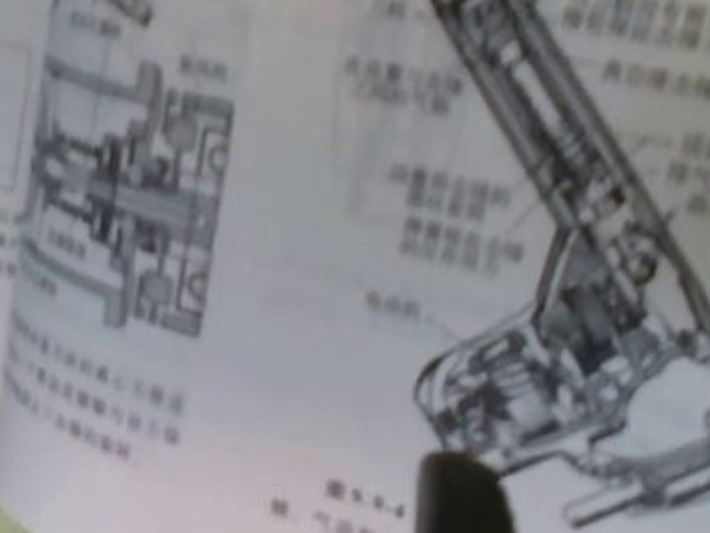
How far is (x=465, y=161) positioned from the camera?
166mm

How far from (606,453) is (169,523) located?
86 millimetres

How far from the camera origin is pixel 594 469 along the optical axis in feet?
0.525

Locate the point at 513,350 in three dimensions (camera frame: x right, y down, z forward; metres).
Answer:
(0.021, 0.011, 0.165)

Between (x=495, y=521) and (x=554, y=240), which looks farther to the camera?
(x=554, y=240)

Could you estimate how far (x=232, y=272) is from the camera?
0.196m

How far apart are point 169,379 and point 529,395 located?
0.230 ft

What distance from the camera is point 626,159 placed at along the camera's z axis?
15.2cm

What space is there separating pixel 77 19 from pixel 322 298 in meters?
0.076

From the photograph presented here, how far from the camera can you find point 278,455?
0.634ft

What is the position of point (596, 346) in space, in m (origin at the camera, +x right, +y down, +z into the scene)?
(0.030, 0.010, 0.158)

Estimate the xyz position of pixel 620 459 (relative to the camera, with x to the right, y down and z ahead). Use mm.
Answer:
(33, 24, 158)

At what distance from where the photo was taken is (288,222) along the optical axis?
18.7cm

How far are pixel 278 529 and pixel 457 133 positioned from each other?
0.072m

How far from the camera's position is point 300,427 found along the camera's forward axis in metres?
0.190

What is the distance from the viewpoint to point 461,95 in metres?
0.165

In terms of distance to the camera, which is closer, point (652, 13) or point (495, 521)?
point (495, 521)

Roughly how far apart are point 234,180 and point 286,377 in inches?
1.28

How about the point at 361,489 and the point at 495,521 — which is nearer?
the point at 495,521

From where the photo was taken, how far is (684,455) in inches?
6.01

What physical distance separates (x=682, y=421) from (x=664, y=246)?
0.070ft
